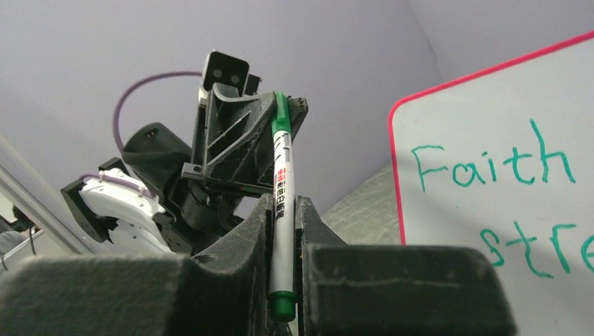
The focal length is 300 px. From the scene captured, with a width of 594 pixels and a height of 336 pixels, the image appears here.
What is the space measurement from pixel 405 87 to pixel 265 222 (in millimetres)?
845

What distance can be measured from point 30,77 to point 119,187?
415 mm

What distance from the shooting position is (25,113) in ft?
2.046

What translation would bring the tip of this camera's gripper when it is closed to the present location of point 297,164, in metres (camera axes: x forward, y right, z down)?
(0.653, -0.008, -0.023)

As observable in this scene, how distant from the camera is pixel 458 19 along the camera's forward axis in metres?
0.722

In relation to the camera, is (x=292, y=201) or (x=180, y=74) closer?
(x=292, y=201)

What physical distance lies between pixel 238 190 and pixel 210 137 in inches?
1.91

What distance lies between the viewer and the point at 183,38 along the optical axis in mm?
683

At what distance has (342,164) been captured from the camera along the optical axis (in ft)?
2.753

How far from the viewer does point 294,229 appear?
4.81 inches

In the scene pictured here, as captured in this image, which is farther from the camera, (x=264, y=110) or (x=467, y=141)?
(x=467, y=141)

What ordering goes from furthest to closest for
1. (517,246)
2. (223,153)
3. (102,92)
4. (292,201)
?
(102,92) → (517,246) → (223,153) → (292,201)

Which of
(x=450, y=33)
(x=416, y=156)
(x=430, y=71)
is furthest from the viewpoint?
(x=430, y=71)

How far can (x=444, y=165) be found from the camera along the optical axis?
1.001 feet

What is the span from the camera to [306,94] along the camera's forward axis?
781 millimetres

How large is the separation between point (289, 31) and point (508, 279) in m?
0.681

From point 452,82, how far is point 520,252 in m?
0.165

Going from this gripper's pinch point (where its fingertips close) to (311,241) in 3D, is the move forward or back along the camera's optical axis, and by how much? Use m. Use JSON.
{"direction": "back", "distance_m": 0.059}

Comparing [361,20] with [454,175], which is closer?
[454,175]

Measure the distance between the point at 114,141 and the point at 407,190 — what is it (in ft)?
2.105

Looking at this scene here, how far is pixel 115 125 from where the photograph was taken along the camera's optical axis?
0.674 meters

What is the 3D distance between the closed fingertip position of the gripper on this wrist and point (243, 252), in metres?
0.067

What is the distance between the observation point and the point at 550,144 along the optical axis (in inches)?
9.31

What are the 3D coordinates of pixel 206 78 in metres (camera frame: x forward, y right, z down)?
(0.295, -0.094, -0.085)

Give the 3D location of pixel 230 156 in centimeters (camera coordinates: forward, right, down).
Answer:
(20.4, -4.9, -0.7)

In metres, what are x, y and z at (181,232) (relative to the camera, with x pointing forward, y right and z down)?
(0.327, -0.130, 0.071)

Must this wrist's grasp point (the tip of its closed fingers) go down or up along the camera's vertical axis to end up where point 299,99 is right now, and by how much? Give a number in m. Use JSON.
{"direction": "up", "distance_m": 0.060}
